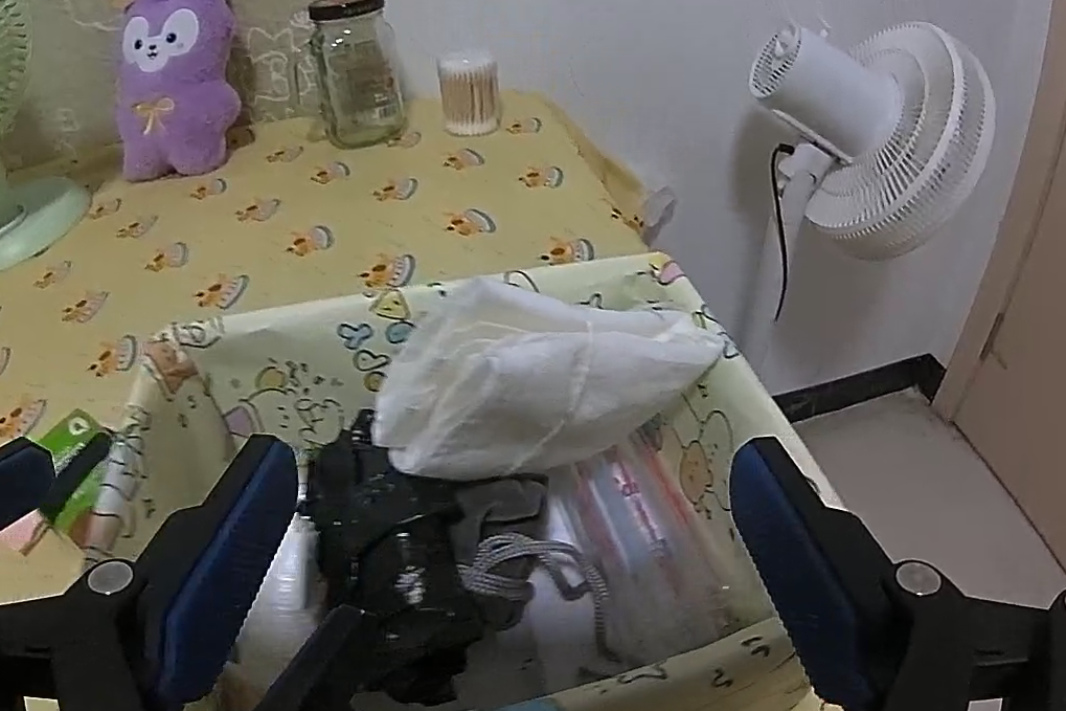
Operator: Distance from camera: which is greater, the white plastic bag at (x=507, y=382) or the patterned storage box?
Robot: patterned storage box
Operator: What is the length of the white plastic bag at (x=507, y=382) at its widest or tallest, whichever is longer in m?
Robot: 0.082
Operator: Tell me the distance from the camera to the white fan at (x=891, y=117). I need it in m.
Robot: 0.590
